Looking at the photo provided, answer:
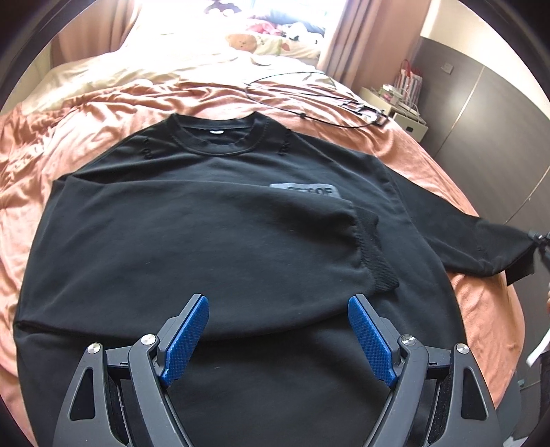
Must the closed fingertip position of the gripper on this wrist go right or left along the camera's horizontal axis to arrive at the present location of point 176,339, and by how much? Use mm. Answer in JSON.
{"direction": "left", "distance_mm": 40}

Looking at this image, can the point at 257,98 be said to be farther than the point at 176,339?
Yes

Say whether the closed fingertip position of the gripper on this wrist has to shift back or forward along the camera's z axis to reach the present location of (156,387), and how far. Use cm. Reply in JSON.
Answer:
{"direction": "back", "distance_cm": 8.6}

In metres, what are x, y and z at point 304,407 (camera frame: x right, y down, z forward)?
(0.022, 0.135, 0.130)

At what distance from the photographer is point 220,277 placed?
7.30 inches

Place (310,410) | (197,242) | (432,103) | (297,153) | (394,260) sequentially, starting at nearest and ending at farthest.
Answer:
1. (310,410)
2. (197,242)
3. (394,260)
4. (297,153)
5. (432,103)

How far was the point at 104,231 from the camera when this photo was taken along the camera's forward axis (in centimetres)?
18.5

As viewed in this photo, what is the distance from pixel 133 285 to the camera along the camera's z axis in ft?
0.524

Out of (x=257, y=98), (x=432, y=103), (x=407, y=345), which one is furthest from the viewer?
(x=432, y=103)

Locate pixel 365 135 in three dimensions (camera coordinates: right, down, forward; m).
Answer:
(0.204, -0.235, 0.411)

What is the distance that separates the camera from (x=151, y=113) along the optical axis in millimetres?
310

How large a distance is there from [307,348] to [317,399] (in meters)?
0.048

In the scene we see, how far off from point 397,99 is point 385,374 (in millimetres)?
1509

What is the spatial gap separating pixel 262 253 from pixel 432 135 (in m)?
1.617

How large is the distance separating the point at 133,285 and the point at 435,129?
68.69 inches

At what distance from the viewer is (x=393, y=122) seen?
473 mm

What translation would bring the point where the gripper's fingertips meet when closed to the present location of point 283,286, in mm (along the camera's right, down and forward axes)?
(7, 9, 61)

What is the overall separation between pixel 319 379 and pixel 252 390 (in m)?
0.056

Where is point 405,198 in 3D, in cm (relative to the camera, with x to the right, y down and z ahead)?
(23.8, -7.5, 33.3)

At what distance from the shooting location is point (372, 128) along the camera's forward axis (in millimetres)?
428

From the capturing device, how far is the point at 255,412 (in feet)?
0.402

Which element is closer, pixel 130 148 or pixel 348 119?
pixel 130 148

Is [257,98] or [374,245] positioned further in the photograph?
[257,98]

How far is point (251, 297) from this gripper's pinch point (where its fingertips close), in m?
0.055

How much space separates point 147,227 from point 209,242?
0.075 metres

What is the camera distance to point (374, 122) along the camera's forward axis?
16.98 inches

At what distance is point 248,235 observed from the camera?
22.1 cm
